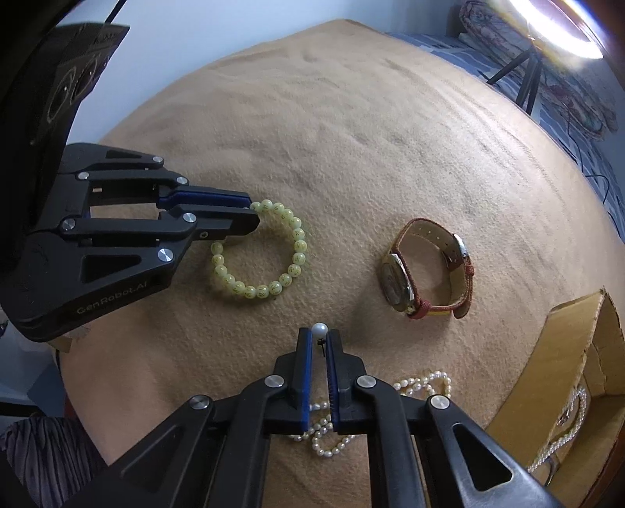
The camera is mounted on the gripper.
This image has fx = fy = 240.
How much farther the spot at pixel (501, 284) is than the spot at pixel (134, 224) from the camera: 57 millimeters.
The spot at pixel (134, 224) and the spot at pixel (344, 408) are 109 millimeters apart.
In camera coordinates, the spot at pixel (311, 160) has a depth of 170 millimeters.
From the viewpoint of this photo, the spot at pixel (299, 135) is 180 millimeters away.
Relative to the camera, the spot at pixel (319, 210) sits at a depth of 156 millimeters.
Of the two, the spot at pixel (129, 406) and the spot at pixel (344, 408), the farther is the spot at pixel (129, 406).
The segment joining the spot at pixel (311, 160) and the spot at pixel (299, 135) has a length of 33 millimeters.
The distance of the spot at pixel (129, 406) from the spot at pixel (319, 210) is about 198 millimeters.
